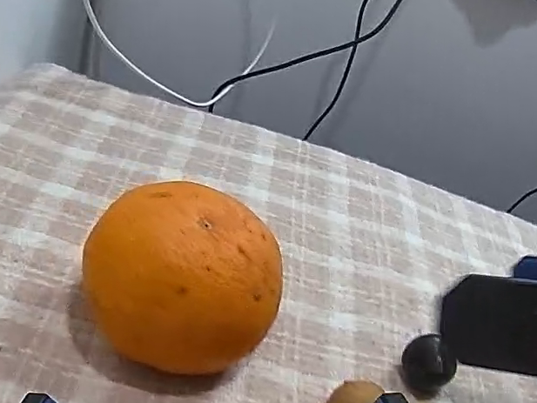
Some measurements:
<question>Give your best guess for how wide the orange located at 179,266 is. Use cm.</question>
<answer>7.0</answer>
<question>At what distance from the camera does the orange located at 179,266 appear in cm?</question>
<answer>16.7</answer>
